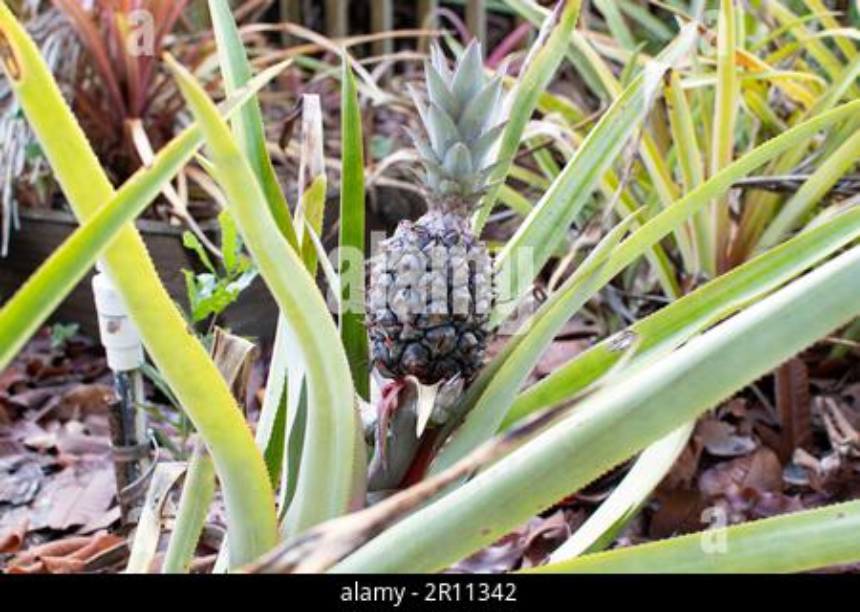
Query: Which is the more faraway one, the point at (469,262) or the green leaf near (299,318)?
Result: The point at (469,262)
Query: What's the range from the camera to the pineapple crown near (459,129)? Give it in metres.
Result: 1.078m
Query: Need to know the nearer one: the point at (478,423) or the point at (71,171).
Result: The point at (71,171)
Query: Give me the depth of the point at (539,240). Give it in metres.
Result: 1.168m
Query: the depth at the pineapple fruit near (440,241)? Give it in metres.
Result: 1.065m
